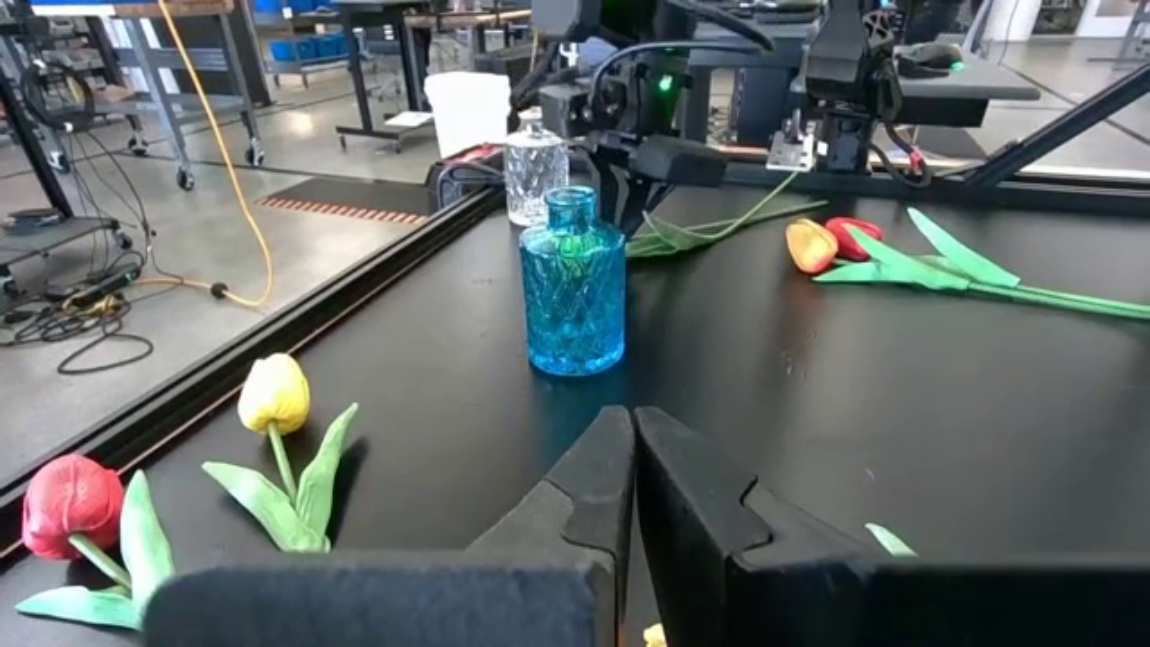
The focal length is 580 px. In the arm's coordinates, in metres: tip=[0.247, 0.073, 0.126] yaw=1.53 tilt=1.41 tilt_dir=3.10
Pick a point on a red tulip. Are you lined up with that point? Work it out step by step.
Red tulip: pixel (74, 500)
Spot straight below the gripper: below the picture
Gap right in the picture ≈ -0.226 m
Gap up in the picture ≈ 0.088 m
Picture right, in the arm's axes = (cos(yaw), sin(yaw)) = (cos(1.53), sin(1.53)) = (0.041, 0.999)
Picture up, in the arm's axes = (-sin(yaw), cos(yaw)) = (-0.999, 0.041)
Move = gap right · picture right + gap up · picture up = -0.226 · (0.041, 0.999) + 0.088 · (-0.999, 0.041) = (-0.097, -0.222) m
New position = tip + move = (0.247, 0.073) + (-0.097, -0.222) = (0.150, -0.149) m
Distance to move = √((-0.097)² + (-0.222)²) = 0.242 m
Lined up (within 0.02 m)? 0.242 ≥ 0.02, so no
